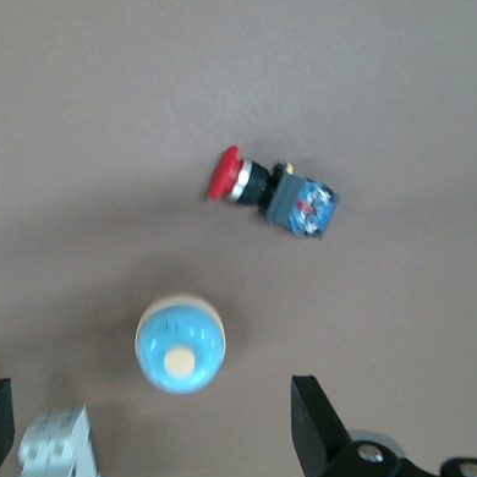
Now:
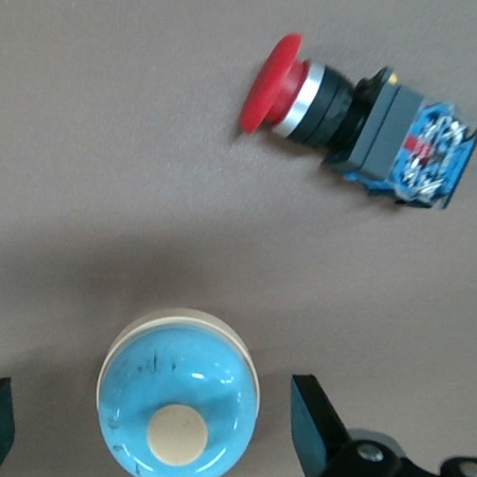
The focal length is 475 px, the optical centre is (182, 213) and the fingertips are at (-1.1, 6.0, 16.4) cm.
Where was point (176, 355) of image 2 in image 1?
[177, 322]
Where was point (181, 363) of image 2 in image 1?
[181, 326]
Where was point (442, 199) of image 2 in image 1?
[319, 234]
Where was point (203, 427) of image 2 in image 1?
[193, 359]
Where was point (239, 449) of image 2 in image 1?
[212, 373]
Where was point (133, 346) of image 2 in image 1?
[156, 317]
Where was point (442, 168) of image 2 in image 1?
[318, 217]
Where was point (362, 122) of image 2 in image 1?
[274, 193]
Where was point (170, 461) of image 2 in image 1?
[176, 377]
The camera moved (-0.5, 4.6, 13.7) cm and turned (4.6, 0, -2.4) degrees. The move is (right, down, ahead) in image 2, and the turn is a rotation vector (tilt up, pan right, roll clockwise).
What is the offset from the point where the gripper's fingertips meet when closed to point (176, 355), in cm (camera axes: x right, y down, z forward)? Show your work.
Match in image 1: (177, 322)
Lens distortion: small
Corrected for the turn = (177, 322) rotated by (-4.6, 0, 2.4) degrees = (171, 363)
Parallax in y = 363 - 355 = 8 px, too small to triangulate
Depth by eye ≈ 16.2 cm
Right of the camera = (x - centre x) · depth / focal length = (176 - 182) · 16.2 / 475 = -0.2 cm
Down from the camera = (y - centre y) · depth / focal length = (355 - 213) · 16.2 / 475 = 4.8 cm
Offset = (right, down, depth) - fingertips = (-0.2, 4.8, 16.2) - (-1.1, 6.0, 16.4) = (0.9, -1.2, -0.2) cm
Between the fingers? maybe
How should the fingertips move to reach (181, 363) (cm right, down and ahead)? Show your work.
Match in image 1: (181, 326)
Lens distortion: small
Corrected for the turn = (181, 326) rotated by (-4.6, 0, 2.4) degrees = (175, 367)
Parallax in x = 175 - 181 = -6 px, too small to triangulate
Depth by eye ≈ 16.0 cm
Right of the camera = (x - centre x) · depth / focal length = (181 - 182) · 16.0 / 475 = 0.0 cm
Down from the camera = (y - centre y) · depth / focal length = (363 - 213) · 16.0 / 475 = 5.1 cm
Offset = (right, down, depth) - fingertips = (0.0, 5.1, 16.0) - (-1.1, 6.0, 16.4) = (1.1, -0.9, -0.4) cm
Between the fingers? yes
